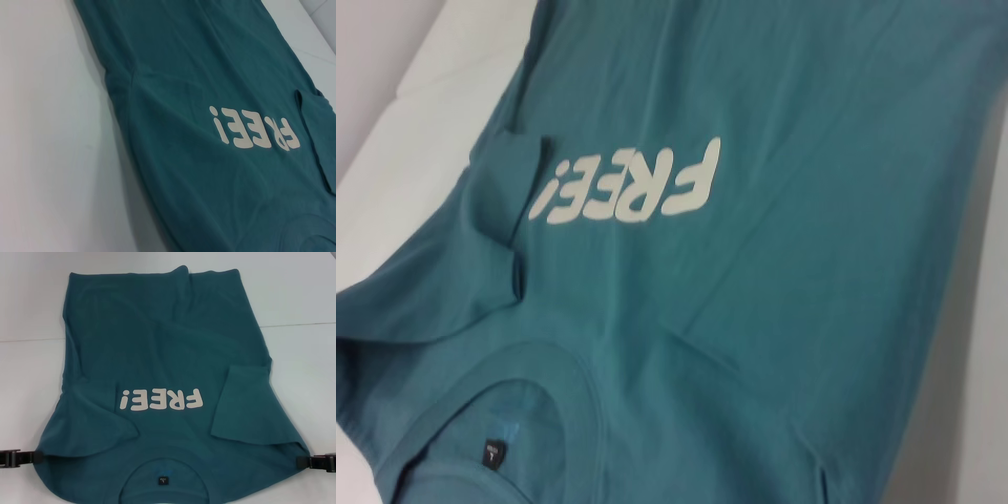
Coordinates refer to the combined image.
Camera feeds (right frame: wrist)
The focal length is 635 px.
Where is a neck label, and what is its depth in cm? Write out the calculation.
Location: (493, 452)
Opposite edges: (491, 468), (498, 440)
Size in the image = sqrt((498 - 491)^2 + (468 - 440)^2) = 29 px
Real size ≈ 1.6 cm
Distance from the camera = focal length * real size / size in the image = 635 * 1.6 / 29 = 35.0 cm
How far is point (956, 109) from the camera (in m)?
0.267
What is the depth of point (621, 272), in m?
0.363
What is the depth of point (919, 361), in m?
0.226
